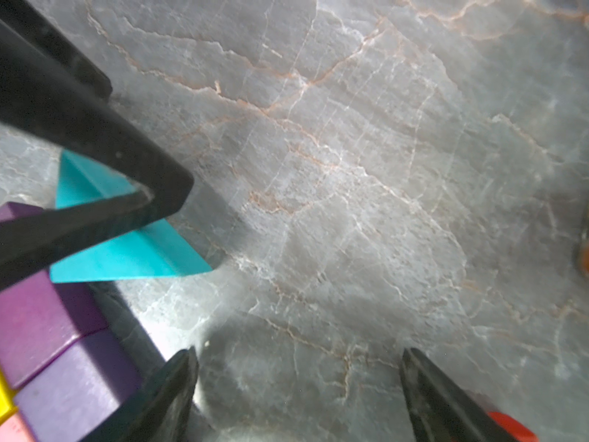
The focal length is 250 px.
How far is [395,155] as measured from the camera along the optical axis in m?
0.110

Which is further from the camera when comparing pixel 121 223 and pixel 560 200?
pixel 560 200

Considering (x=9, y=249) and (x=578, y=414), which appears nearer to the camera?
(x=9, y=249)

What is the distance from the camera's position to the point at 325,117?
113 millimetres

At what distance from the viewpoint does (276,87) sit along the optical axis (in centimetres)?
11.6

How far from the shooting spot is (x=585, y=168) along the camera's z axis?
0.106 m

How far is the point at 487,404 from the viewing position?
9.6 cm

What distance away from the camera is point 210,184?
0.365 feet

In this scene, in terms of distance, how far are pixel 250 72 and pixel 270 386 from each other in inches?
5.10

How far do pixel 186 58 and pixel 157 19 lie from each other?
2.6cm

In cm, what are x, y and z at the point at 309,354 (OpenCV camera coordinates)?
(0.6, 5.1, 10.1)

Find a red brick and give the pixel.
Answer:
(511, 426)

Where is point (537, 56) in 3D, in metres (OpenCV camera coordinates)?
(0.114, -0.072, 0.114)

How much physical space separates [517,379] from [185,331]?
5.32 inches

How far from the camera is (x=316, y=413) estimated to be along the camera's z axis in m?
0.098

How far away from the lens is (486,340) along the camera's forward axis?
9.9 cm

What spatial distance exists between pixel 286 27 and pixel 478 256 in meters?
0.132
